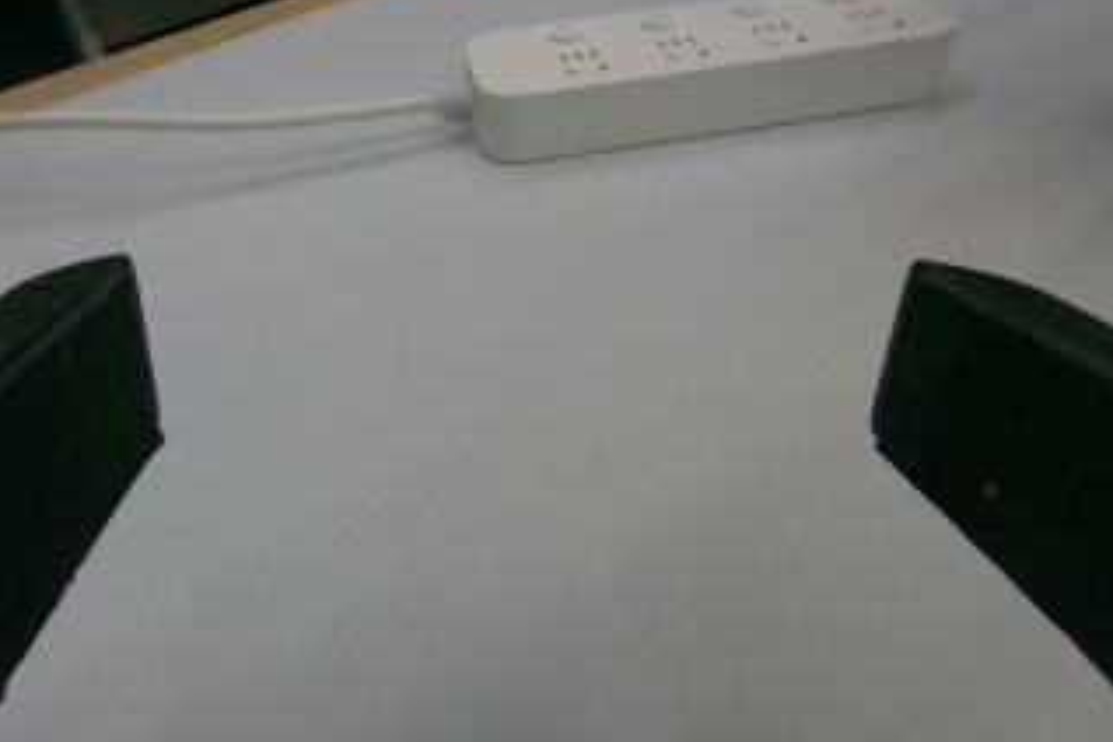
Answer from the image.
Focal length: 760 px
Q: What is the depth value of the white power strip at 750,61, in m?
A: The z-distance from the camera to the white power strip at 750,61 is 0.302 metres.
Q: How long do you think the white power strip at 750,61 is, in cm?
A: A ruler laid along the white power strip at 750,61 would read about 19.6 centimetres.
